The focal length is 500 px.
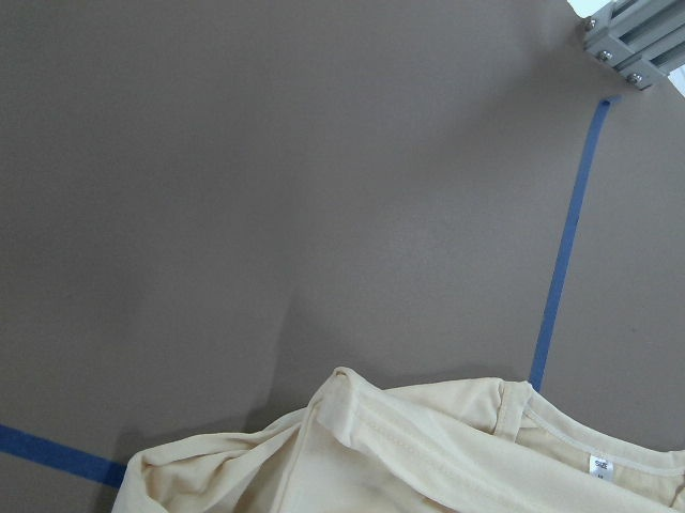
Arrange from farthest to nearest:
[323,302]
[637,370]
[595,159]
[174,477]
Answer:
[595,159], [637,370], [323,302], [174,477]

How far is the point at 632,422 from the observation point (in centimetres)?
33.6

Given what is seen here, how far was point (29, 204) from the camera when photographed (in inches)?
9.03

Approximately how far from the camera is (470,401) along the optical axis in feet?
0.96

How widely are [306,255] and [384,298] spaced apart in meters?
0.05

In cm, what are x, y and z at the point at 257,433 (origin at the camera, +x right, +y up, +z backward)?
(-4.2, -8.6, -24.4)

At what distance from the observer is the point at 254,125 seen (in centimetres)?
27.7

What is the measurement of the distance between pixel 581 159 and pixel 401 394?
0.734ft

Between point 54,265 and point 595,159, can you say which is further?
point 595,159

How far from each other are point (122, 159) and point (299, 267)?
10.4 cm

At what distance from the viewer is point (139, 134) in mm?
254

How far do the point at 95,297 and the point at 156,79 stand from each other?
0.386 feet

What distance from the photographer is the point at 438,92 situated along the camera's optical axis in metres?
0.33

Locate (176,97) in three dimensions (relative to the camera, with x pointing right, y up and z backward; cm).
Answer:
(-8.8, 8.6, -26.4)

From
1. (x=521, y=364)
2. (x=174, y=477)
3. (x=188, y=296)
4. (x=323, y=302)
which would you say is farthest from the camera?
(x=521, y=364)

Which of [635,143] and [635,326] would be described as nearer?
[635,326]

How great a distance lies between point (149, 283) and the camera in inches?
9.53

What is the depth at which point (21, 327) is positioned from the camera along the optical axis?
0.22m

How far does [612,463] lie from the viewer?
32.2 centimetres

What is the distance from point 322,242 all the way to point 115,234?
0.348ft

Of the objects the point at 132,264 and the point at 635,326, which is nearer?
the point at 132,264

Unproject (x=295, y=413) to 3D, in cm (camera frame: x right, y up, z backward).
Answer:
(-2.4, -7.9, -25.5)

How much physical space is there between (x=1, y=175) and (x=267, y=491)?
7.59 inches
